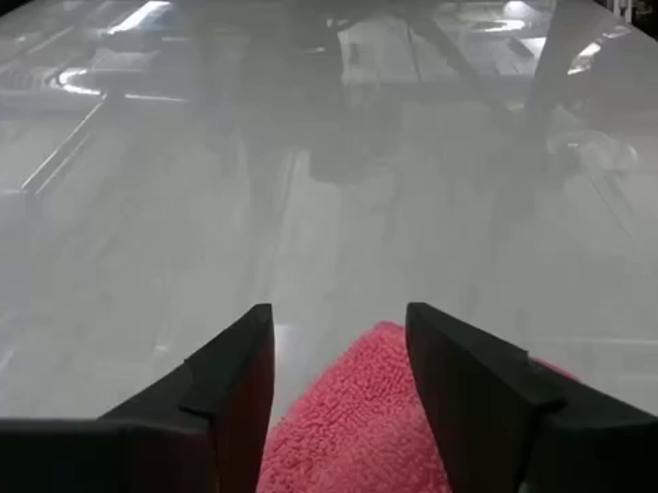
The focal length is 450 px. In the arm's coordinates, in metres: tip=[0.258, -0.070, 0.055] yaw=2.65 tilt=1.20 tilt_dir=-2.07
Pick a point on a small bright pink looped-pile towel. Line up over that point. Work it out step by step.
Small bright pink looped-pile towel: at (350, 444)
Spot straight below the gripper: (321, 442)
Error right in the image ≈ 0.009 m
Error up in the image ≈ -0.001 m
Image right, in the arm's axes = (cos(yaw), sin(yaw)) = (cos(2.65), sin(2.65)) = (-0.882, 0.472)
Image up, in the arm's axes = (-sin(yaw), cos(yaw)) = (-0.472, -0.882)
Move = error right × image right + error up × image up = 0.009 × (-0.882, 0.472) + (-0.001) × (-0.472, -0.882) = (-0.007, 0.005) m
Goal = tip + move = (0.258, -0.070) + (-0.007, 0.005) = (0.251, -0.065) m
Length of the move = √((-0.007)² + 0.005²) = 0.009 m
Lined up already (within 0.02 m)? 0.009 < 0.02, so yes
